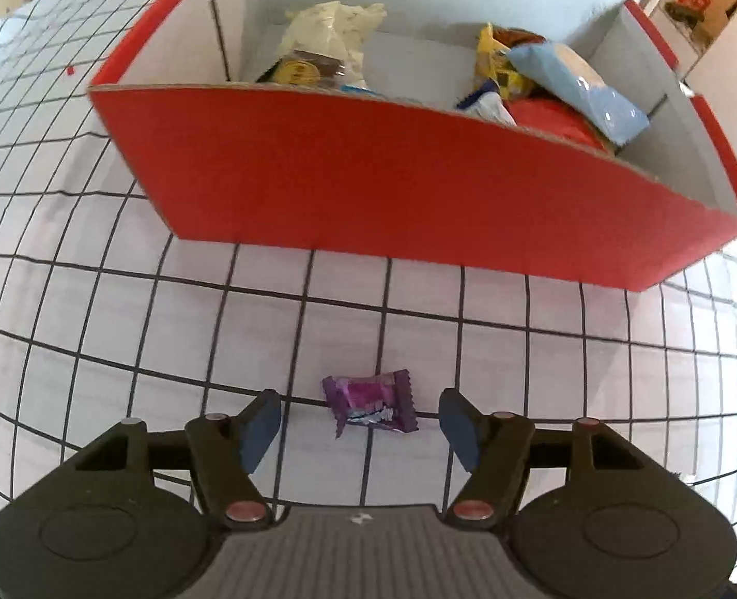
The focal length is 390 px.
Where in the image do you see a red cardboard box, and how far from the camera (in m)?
(364, 166), 0.117 m

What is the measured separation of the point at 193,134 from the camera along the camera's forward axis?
0.102 meters

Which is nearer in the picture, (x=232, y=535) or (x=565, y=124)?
(x=232, y=535)

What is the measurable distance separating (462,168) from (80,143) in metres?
0.252

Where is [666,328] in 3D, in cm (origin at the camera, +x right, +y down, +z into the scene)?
(20.2, 1.9, 20.5)

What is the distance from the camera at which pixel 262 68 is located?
22.8 cm

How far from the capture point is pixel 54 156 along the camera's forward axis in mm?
191

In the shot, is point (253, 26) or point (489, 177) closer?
point (489, 177)

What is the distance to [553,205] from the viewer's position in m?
0.125

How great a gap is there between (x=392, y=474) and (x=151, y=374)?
4.76 inches

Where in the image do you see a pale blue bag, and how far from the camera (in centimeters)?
(578, 89), 15.3 centimeters

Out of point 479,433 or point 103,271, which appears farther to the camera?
point 103,271

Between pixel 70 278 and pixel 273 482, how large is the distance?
0.511ft

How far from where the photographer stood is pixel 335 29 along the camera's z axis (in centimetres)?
19.0

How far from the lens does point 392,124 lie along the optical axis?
0.095m

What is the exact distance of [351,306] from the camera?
0.601 feet

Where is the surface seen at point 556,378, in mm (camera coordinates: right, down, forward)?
(99, 41, 184)

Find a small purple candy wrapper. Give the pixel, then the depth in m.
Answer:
[368, 407], 0.156 m

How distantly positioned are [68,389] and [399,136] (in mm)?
192

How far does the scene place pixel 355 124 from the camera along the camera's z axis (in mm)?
97
